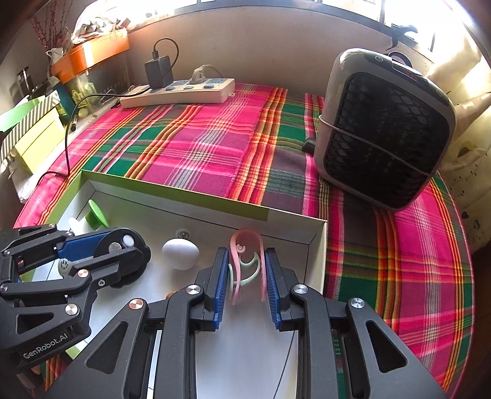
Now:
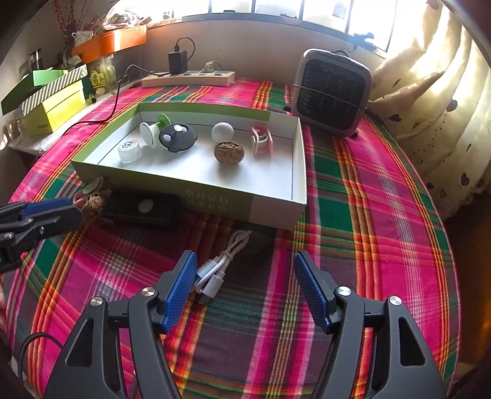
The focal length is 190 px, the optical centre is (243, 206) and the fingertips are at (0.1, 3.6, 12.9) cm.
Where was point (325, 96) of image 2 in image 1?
[374, 150]
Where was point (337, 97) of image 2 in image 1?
[396, 154]
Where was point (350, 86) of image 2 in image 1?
[420, 135]
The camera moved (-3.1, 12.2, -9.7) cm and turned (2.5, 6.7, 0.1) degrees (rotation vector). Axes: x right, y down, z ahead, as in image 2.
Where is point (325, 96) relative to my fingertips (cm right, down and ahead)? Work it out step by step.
In image 1: (374, 150)
Lens distortion: too large to triangulate
Estimated depth ~ 22.4 cm
Right of the camera ~ 11.8 cm
Down from the camera ~ -16.0 cm
Offset = (right, down, depth) - fingertips = (11.8, -16.0, 22.4) - (0.1, 3.6, 12.9) = (11.7, -19.6, 9.5) cm
Is that point where the fingertips would close? no
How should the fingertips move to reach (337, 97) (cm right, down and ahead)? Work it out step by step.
In image 1: (396, 154)
Lens distortion: too large to triangulate
Estimated depth ~ 21.5 cm
Right of the camera ~ 13.5 cm
Down from the camera ~ -15.7 cm
Offset = (right, down, depth) - fingertips = (13.5, -15.7, 21.5) - (0.1, 3.6, 12.9) = (13.4, -19.3, 8.6) cm
Is that point where the fingertips would close? no
